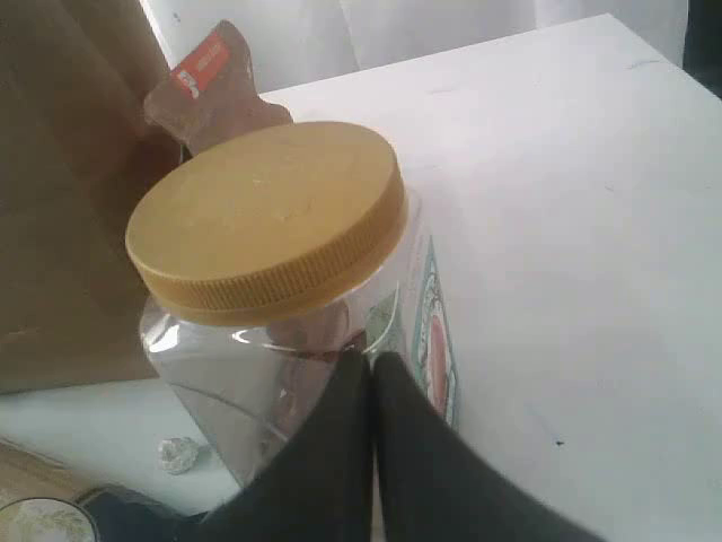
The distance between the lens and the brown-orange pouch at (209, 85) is 27 cm.
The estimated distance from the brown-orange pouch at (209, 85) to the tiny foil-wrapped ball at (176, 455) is 20 cm.
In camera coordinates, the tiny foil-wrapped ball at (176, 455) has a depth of 32 cm.
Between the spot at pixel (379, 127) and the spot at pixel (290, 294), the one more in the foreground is the spot at pixel (290, 294).
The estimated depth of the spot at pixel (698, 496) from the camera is 25 cm.
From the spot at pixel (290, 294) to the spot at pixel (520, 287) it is 26 cm.
